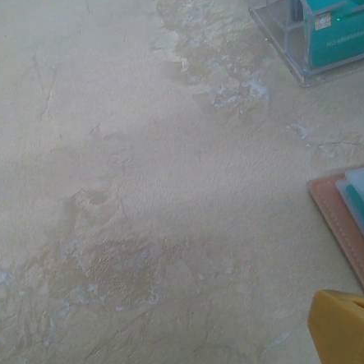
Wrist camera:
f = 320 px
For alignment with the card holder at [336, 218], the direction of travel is right.
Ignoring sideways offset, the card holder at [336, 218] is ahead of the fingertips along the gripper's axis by 3.5 inches.
